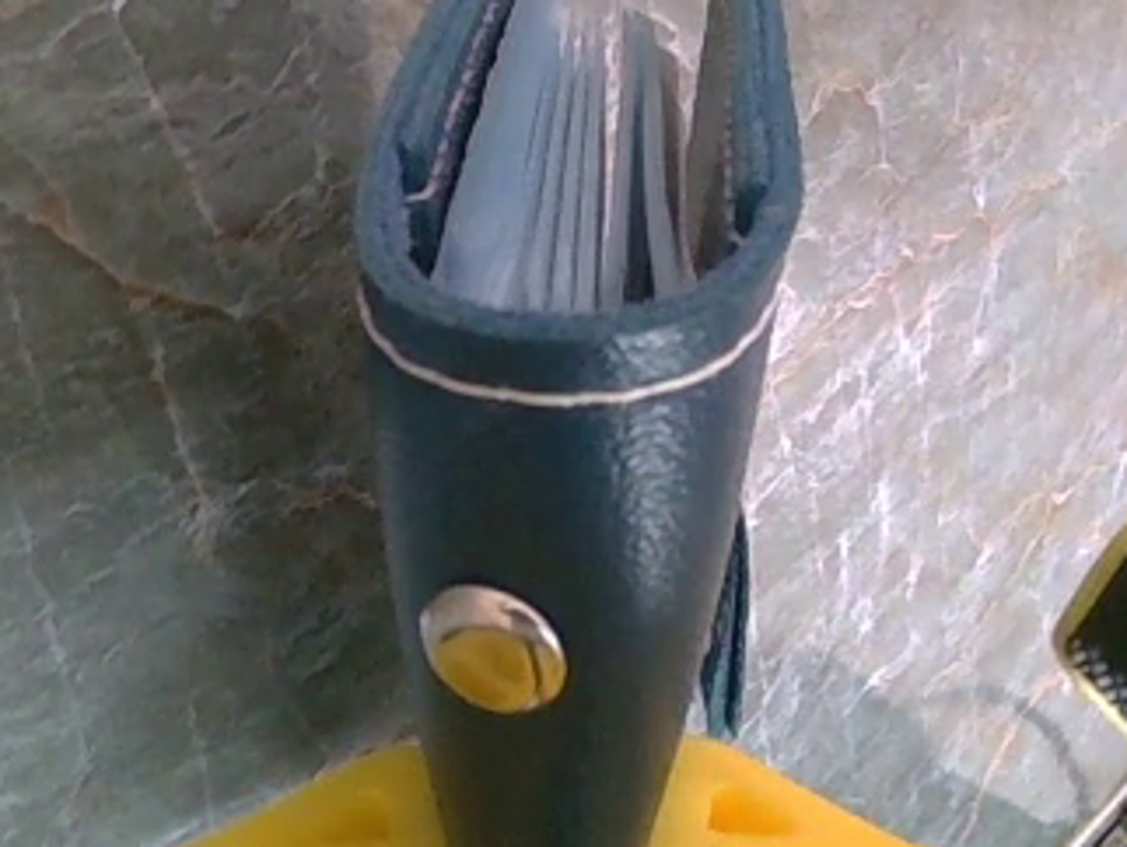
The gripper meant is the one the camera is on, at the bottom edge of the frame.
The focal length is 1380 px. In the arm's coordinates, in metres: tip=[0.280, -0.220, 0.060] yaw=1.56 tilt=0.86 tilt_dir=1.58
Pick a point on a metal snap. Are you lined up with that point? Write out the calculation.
Metal snap: pixel (491, 645)
Spot straight below the gripper: (128, 556)
Offset right in the image ≈ -0.018 m, after correcting for the viewing angle (in raw pixels, the point is right of the landing spot)
Offset up in the image ≈ 0.033 m, after correcting for the viewing angle (in raw pixels, the point is below the landing spot)
Image right, in the arm's axes = (cos(yaw), sin(yaw)) = (cos(1.56), sin(1.56)) = (0.011, 1.000)
Image up, in the arm's axes = (-sin(yaw), cos(yaw)) = (-1.000, 0.011)
Move = offset right × image right + offset up × image up = -0.018 × (0.011, 1.000) + 0.033 × (-1.000, 0.011) = (-0.033, -0.018) m
Goal = tip + move = (0.280, -0.220) + (-0.033, -0.018) = (0.247, -0.238) m
Length of the move = √((-0.033)² + (-0.018)²) = 0.038 m
Lined up (within 0.02 m)? 0.038 ≥ 0.02, so no
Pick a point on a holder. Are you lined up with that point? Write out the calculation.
Holder: pixel (579, 418)
Spot straight below the gripper: (128, 556)
Offset right in the image ≈ -0.015 m, after correcting for the viewing angle (in raw pixels, the point is right of the landing spot)
Offset up in the image ≈ 0.044 m
Image right, in the arm's axes = (cos(yaw), sin(yaw)) = (cos(1.56), sin(1.56)) = (0.011, 1.000)
Image up, in the arm's axes = (-sin(yaw), cos(yaw)) = (-1.000, 0.011)
Move = offset right × image right + offset up × image up = -0.015 × (0.011, 1.000) + 0.044 × (-1.000, 0.011) = (-0.044, -0.015) m
Goal = tip + move = (0.280, -0.220) + (-0.044, -0.015) = (0.236, -0.235) m
Length of the move = √((-0.044)² + (-0.015)²) = 0.046 m
Lined up (within 0.02 m)? 0.046 ≥ 0.02, so no
